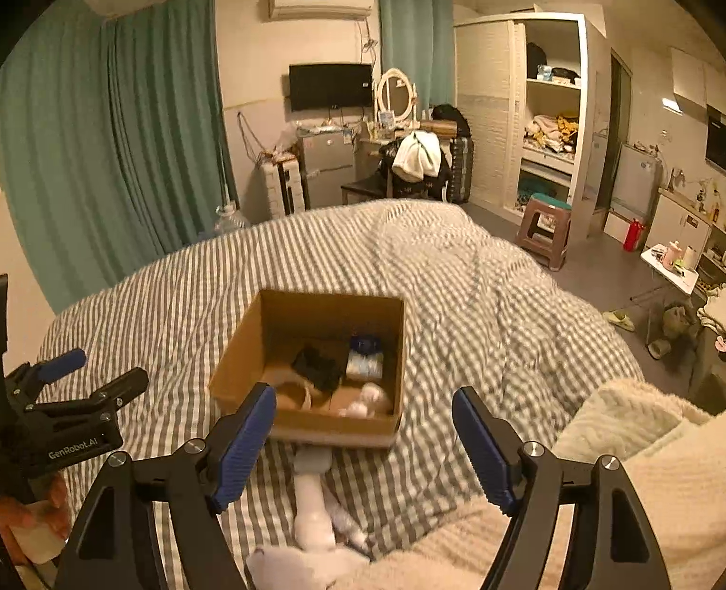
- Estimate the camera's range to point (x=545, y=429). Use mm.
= 319
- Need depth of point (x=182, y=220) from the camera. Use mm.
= 2165
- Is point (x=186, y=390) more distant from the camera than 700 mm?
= no
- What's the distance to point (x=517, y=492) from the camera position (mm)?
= 56
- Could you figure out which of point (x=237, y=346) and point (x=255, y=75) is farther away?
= point (x=255, y=75)
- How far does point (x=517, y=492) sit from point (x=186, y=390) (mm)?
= 466
